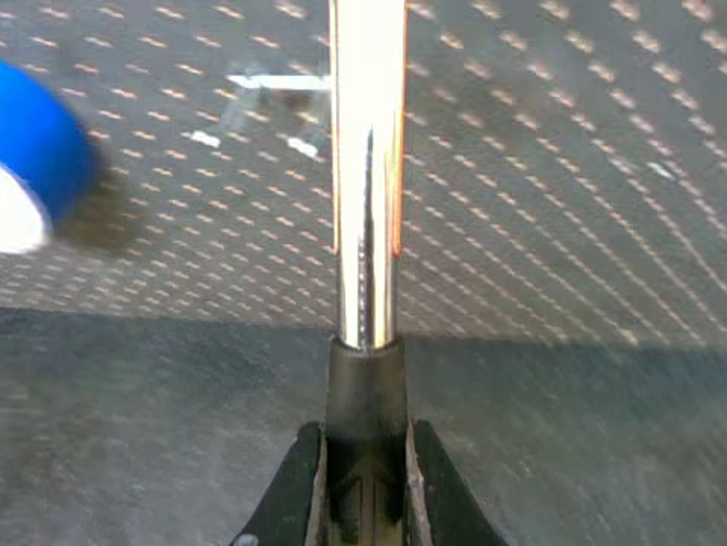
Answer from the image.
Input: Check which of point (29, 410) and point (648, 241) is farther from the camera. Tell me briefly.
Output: The more distant is point (29, 410).
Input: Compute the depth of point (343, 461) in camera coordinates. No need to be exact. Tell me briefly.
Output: 9 cm or so.
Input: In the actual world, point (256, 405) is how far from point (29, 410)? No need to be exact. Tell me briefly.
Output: Somewhere around 18 cm.
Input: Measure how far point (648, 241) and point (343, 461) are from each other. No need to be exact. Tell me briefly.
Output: Roughly 27 cm.
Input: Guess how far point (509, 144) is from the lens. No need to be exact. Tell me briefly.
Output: Roughly 24 cm from the viewpoint.
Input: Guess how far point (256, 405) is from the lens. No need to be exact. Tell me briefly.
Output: 38 cm.
